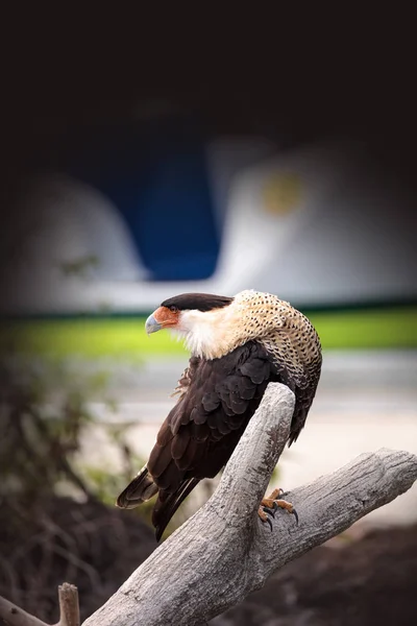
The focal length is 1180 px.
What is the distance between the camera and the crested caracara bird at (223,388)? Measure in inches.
56.2 in
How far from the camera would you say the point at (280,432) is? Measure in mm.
1327 mm
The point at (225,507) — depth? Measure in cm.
135.0 cm
